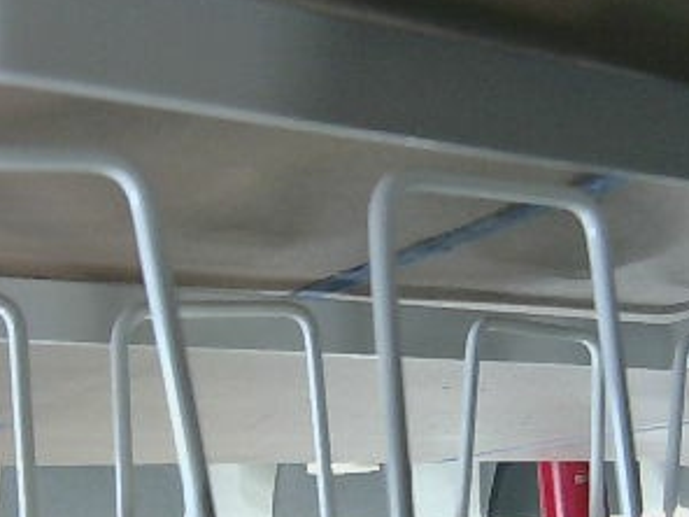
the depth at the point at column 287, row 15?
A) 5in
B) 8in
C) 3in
A
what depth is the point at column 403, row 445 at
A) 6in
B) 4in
A
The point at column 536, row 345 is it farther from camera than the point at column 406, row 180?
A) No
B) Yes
B
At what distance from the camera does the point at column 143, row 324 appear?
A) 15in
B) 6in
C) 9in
C
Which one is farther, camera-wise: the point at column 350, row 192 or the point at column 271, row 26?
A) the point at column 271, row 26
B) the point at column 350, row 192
B
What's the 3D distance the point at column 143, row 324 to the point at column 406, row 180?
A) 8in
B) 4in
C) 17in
B
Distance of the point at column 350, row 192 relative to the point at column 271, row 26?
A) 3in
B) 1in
A
